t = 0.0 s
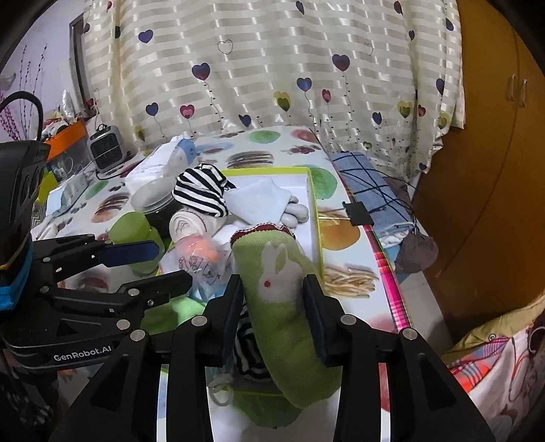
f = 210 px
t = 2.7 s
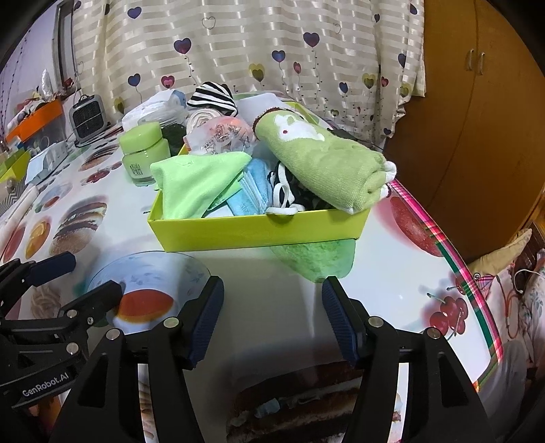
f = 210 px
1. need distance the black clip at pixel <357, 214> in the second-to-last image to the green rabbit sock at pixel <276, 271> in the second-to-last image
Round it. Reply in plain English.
Estimated: 20 cm.
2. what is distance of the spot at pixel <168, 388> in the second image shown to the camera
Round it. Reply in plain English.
The depth is 4 cm.
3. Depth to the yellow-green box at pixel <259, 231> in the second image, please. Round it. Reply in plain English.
The depth is 13 cm.
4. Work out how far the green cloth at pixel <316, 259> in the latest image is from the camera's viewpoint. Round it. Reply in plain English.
That's 14 cm.
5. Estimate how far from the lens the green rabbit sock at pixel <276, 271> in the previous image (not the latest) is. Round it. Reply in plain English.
About 11 cm.
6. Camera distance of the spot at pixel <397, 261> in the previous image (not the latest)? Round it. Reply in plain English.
56 cm or so.
